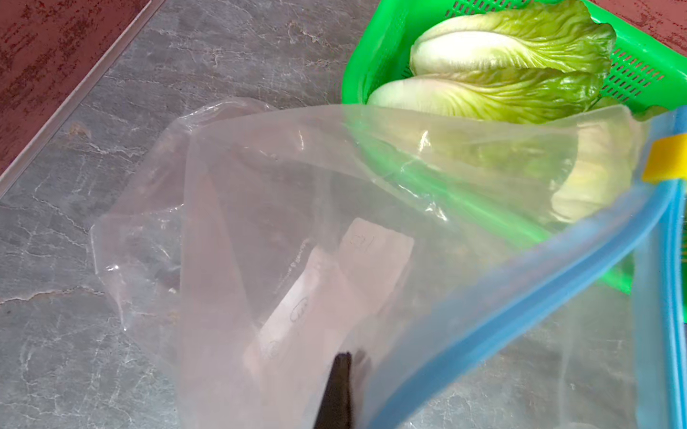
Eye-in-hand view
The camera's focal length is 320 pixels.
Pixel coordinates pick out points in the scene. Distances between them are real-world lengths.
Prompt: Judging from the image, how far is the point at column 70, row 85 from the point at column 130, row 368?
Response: approx 28.4 cm

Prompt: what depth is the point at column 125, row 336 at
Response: About 27.0 cm.

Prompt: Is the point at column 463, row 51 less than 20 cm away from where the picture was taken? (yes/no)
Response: No.

